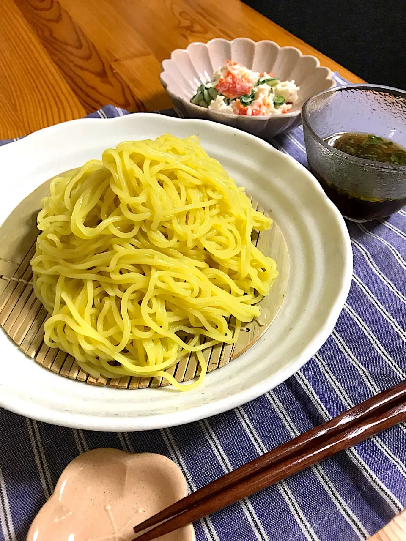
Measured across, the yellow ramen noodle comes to fourteen centimetres.
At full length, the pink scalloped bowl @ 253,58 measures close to fifteen centimetres.
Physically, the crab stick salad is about eight centimetres in length.
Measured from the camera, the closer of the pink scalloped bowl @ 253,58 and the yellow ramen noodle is the yellow ramen noodle.
